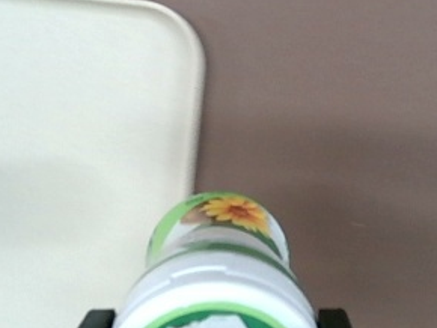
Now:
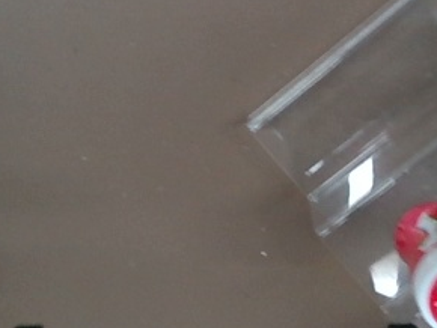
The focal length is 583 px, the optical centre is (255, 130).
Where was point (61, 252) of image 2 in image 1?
out of view
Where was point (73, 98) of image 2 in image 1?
[360, 144]
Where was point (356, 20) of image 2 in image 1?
out of view
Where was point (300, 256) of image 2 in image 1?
out of view
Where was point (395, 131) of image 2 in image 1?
out of view
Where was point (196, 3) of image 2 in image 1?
out of view
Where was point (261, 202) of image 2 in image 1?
out of view
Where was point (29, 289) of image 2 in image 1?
out of view
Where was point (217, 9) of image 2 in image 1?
out of view
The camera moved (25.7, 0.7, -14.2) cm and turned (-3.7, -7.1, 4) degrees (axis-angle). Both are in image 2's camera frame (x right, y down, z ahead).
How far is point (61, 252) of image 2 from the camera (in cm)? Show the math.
In image 1: out of view, so can't triangulate
Estimated depth ≈ 51.8 cm
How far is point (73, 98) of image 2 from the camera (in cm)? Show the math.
In image 1: (360, 144)
Lens distortion: small
Without the rotation = (360, 144) rotated by (3.7, 7.1, -4) degrees = (436, 96)
Disparity in x = 436 − 73 = 363 px
Pixels from centre = 436 − 255 = 181 px
Depth = (focal length × move right − pixels from centre × move ahead) / disparity = (583 × 25.7 − 181 × (-14.2)) / 363 = (14983.1 − (-2570.2)) / 363 = 17553.3 / 363 = 48.4 cm
